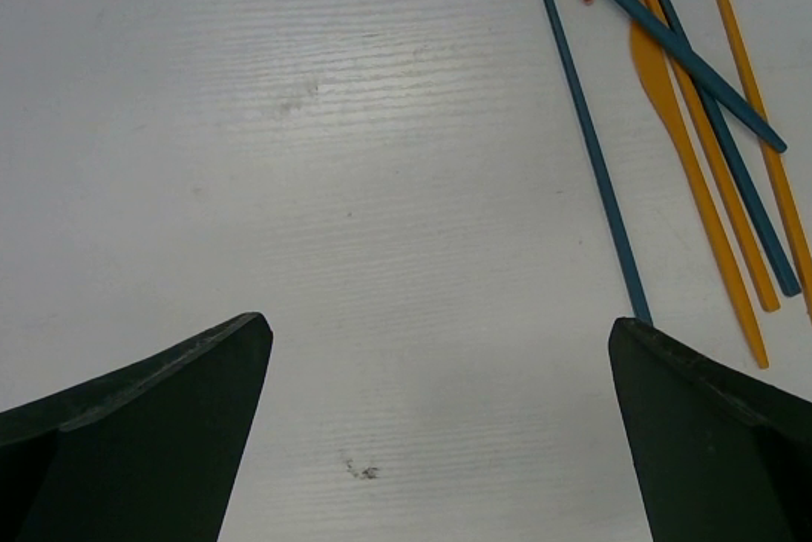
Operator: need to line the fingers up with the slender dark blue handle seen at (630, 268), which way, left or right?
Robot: Right
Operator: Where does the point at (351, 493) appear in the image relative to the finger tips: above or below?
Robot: Below
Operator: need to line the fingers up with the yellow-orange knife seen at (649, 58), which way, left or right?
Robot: Right
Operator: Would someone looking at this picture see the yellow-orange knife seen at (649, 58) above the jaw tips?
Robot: Yes
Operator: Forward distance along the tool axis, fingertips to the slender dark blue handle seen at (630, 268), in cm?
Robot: 9.5 cm
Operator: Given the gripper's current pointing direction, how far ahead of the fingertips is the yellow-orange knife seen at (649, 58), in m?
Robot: 0.167 m
